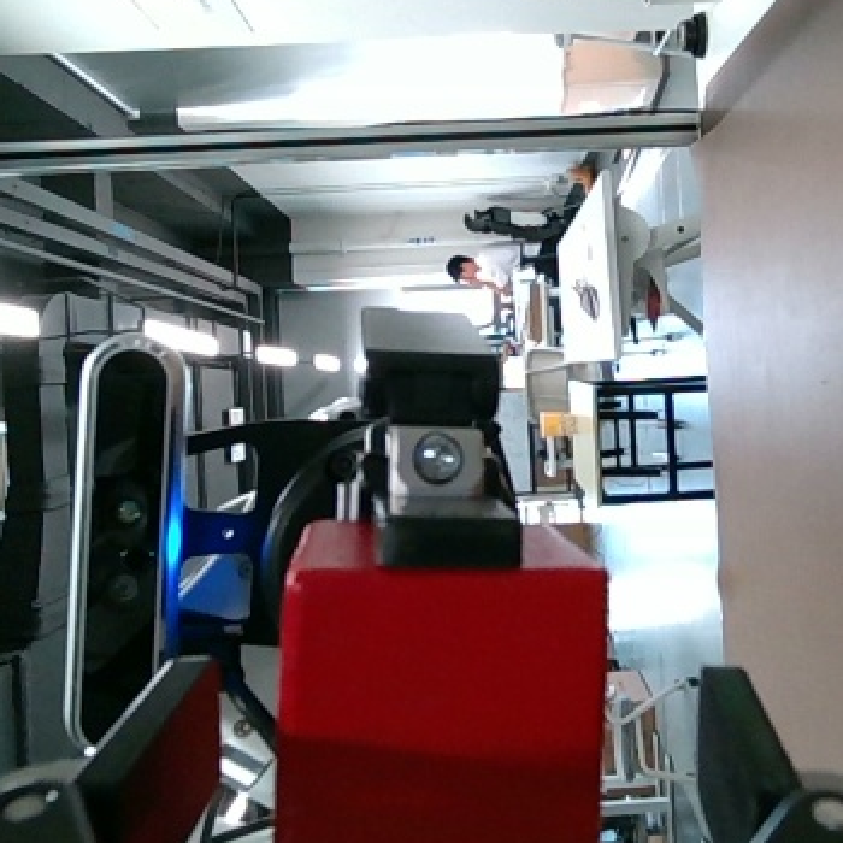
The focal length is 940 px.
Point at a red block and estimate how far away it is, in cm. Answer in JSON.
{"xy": [437, 690], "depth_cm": 13.7}
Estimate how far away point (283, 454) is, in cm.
28.8
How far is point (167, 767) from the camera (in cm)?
13.2
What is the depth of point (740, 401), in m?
1.20
